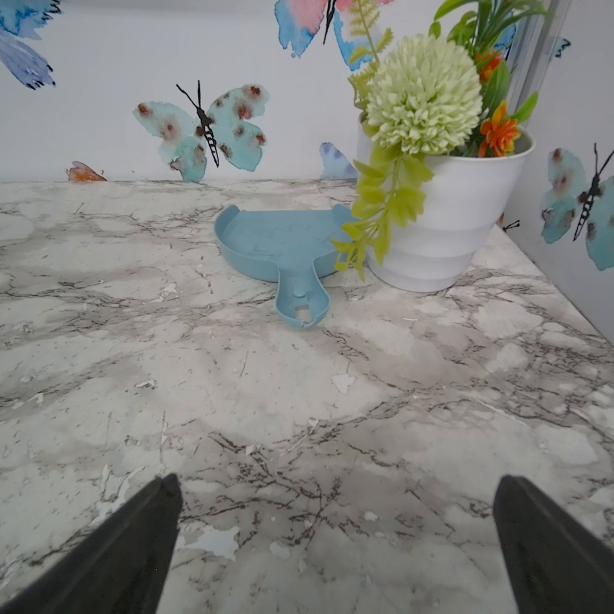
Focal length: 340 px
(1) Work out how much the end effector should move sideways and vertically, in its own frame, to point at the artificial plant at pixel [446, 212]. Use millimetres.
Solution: The alignment correction needed for the artificial plant at pixel [446, 212] in the gripper's own frame is 77 mm right and 36 mm up.
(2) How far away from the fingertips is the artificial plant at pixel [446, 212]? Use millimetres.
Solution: Around 190 mm to the artificial plant at pixel [446, 212].
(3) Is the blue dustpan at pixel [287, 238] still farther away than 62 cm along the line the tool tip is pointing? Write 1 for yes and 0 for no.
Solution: 0
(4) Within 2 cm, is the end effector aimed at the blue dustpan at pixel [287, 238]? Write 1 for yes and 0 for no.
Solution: 0
